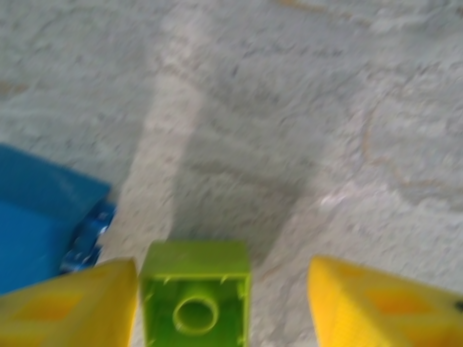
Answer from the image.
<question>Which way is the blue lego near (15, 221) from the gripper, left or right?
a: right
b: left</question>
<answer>b</answer>
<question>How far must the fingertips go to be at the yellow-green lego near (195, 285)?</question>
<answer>0.8 cm</answer>
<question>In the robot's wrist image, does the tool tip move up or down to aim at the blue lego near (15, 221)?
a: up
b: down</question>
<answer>a</answer>
